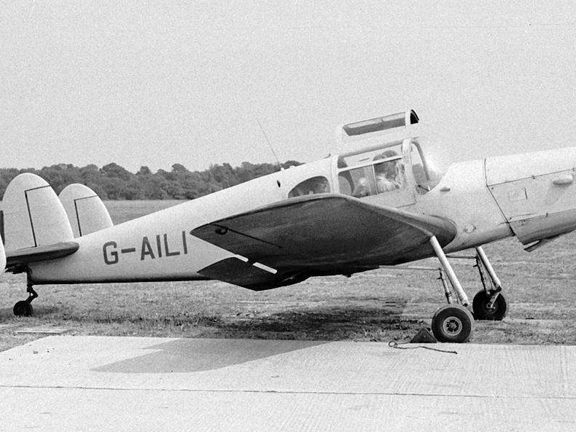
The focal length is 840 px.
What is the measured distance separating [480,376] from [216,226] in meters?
2.59

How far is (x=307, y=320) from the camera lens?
397 inches

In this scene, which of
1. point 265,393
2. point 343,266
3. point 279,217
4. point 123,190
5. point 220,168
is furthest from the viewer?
point 123,190

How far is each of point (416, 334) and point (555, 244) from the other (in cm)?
1751

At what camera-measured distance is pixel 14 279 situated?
54.0 ft

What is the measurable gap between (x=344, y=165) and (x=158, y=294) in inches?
220

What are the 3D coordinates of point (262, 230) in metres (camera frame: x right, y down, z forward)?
(-0.23, 0.13, 7.63)

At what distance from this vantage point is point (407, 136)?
357 inches

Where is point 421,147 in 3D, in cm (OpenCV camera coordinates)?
(142, -73, 898)

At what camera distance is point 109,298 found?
13.2 meters

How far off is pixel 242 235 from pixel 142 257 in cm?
248

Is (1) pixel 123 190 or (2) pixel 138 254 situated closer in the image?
(2) pixel 138 254

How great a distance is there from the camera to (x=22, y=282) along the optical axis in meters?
15.8

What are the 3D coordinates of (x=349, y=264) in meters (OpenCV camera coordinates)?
(0.65, 0.51, 8.86)

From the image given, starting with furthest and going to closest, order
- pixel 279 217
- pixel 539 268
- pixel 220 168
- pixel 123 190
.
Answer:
pixel 123 190 → pixel 220 168 → pixel 539 268 → pixel 279 217

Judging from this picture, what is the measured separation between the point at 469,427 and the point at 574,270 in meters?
12.6

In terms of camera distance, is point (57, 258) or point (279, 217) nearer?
point (279, 217)

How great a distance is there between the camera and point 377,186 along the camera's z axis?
8982 mm

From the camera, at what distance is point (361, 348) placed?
7.67 m

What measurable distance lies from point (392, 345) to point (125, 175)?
60944 mm

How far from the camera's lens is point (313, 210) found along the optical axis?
7.31 metres

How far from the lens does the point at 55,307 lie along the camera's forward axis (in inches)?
442

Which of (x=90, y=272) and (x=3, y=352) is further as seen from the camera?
(x=90, y=272)
